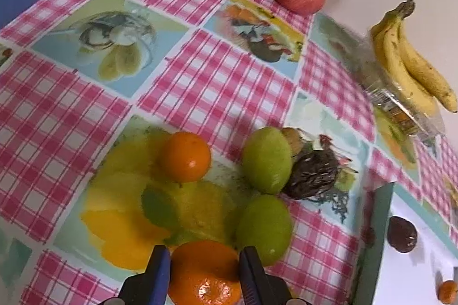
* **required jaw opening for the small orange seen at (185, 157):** 3 cm
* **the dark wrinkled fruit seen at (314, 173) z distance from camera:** 20 cm
